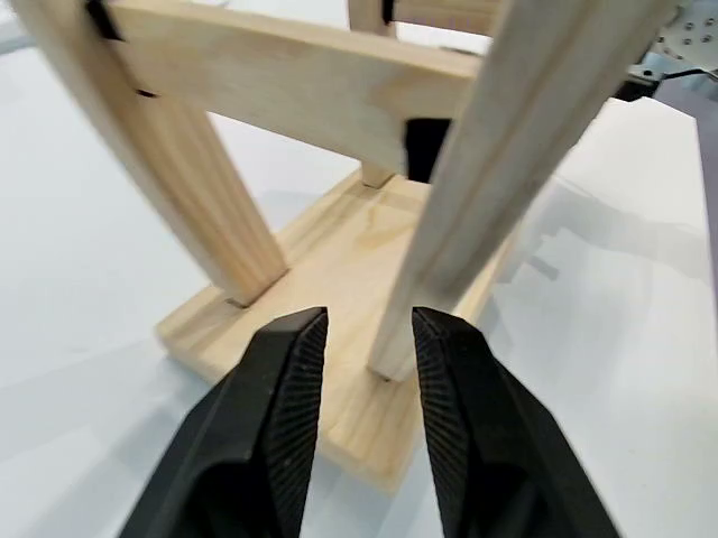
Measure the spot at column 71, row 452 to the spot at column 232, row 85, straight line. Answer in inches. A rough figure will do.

Approx. 7 inches

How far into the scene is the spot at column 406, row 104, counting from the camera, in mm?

Approx. 68 millimetres

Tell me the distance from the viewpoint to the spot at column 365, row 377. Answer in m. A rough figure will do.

Approx. 0.17 metres

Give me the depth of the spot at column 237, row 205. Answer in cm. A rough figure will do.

Approx. 16 centimetres

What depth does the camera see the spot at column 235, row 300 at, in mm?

Approx. 187 millimetres

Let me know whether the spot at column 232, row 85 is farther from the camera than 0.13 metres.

No

